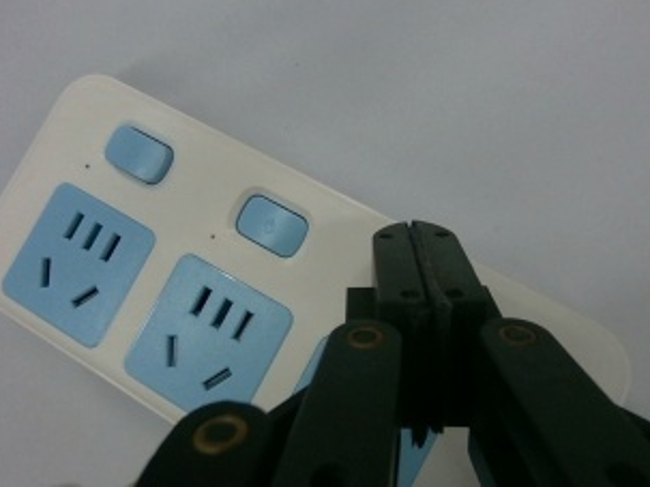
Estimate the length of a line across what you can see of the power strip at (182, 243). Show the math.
Actual size ≈ 6.9 cm
Edges: (104, 376), (242, 144)
Size in the image = √((242 − 104)² + (376 − 144)²) = 270 px
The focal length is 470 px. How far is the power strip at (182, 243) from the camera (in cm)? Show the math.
Distance from the camera = focal length × actual size ÷ size in the image = 470 × 6.9 ÷ 270 = 12.0 cm
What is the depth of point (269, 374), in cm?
11.2
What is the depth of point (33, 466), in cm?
14.8
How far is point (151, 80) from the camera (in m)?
0.161
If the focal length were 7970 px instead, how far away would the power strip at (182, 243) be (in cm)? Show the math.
Distance from the camera = focal length × actual size ÷ size in the image = 7970 × 6.9 ÷ 270 = 203.7 cm
